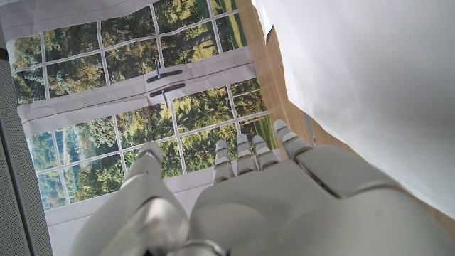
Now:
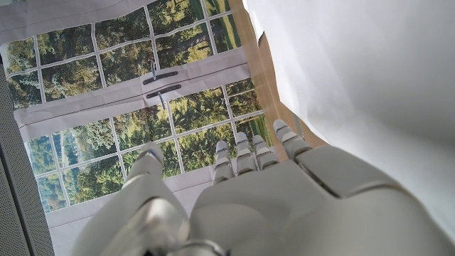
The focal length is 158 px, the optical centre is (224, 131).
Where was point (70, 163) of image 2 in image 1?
[72, 160]
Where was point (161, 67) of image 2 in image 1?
[166, 66]
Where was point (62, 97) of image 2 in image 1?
[66, 93]
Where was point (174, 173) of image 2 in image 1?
[176, 173]
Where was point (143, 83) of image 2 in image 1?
[147, 81]
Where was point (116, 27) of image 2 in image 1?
[121, 25]
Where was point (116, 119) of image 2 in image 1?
[119, 117]
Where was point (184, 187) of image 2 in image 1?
[187, 188]
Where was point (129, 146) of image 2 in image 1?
[131, 144]
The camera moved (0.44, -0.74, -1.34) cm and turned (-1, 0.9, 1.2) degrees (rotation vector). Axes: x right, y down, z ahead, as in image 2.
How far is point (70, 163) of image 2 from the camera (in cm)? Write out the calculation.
Match in image 1: (72, 160)
Lens distortion: small
Without the rotation = (72, 160) rotated by (1, -0.9, -1.2) degrees = (68, 161)
Shift in x = 68 - 70 = -2 px, too small to triangulate
Depth by eye ≈ 52.4 cm
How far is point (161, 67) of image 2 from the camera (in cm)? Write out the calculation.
Match in image 1: (166, 66)
Lens distortion: small, but non-square pixels can throw off triangulation
Depth by eye ≈ 53.9 cm
